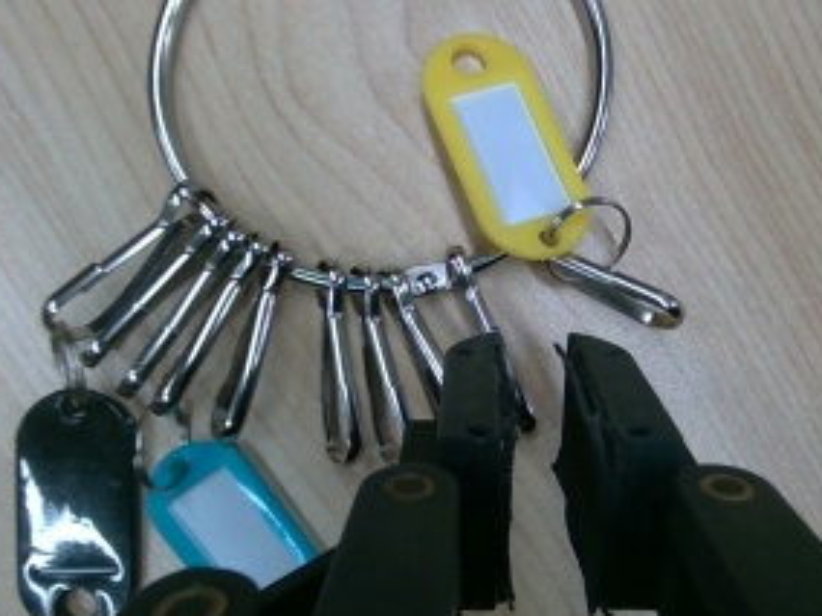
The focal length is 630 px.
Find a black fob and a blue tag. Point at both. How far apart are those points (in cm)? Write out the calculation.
Black fob: pixel (76, 507), depth ≈ 11.7 cm
Blue tag: pixel (221, 513), depth ≈ 11.8 cm
Difference across the image ≈ 2.7 cm
Depth difference = 11.8 - 11.7 = 0.1 cm
Distance = √(difference across the image² + depth difference²) = √(2.7² + 0.1²) = 2.7 cm
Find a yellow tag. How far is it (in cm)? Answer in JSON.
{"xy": [505, 154], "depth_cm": 11.9}
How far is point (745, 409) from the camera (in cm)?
12.6
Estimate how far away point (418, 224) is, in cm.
12.3
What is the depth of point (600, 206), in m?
0.124
